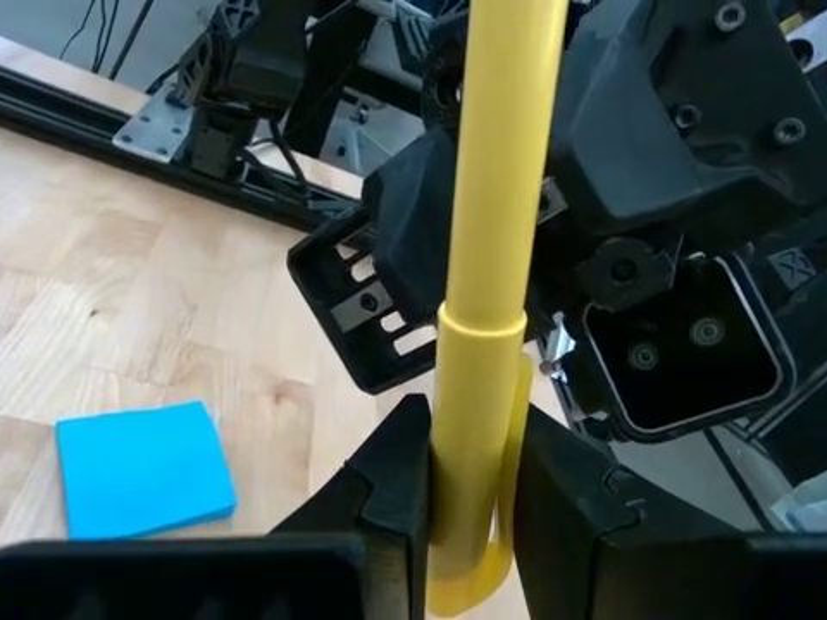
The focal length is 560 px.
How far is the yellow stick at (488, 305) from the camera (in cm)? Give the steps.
Physical span: about 1.0 cm
Opposite edges: (445, 301), (522, 309)
Apparent span = sqrt((522 - 445)^2 + (309 - 301)^2) = 77 px
Depth = focal length * physical span / apparent span = 560 * 1.0 / 77 = 7.3 cm
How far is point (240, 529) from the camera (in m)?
0.29
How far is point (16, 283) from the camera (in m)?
0.36
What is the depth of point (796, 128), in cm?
10.9
